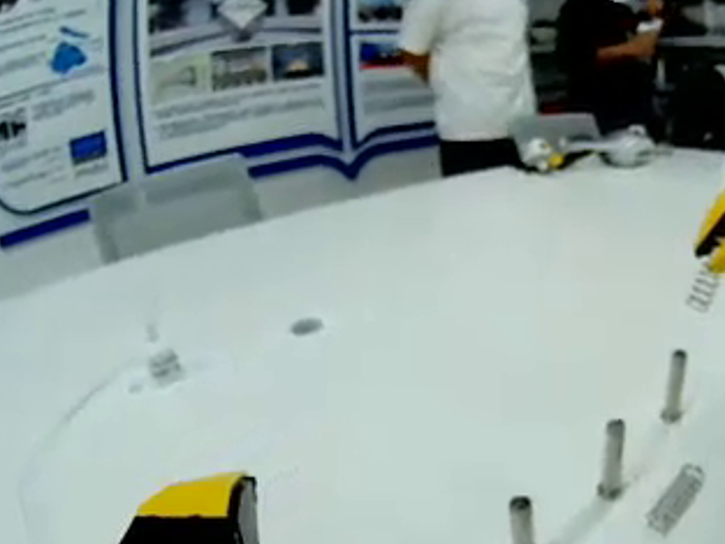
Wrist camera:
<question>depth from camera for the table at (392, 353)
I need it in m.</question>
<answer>0.48 m or so.</answer>
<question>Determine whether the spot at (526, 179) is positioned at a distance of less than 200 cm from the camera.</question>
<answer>yes</answer>
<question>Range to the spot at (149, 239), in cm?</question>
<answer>103 cm.</answer>
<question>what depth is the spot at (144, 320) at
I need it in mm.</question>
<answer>Approximately 653 mm.</answer>
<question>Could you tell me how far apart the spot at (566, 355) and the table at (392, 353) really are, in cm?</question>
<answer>About 17 cm.</answer>
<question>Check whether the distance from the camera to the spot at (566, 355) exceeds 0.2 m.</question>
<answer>yes</answer>
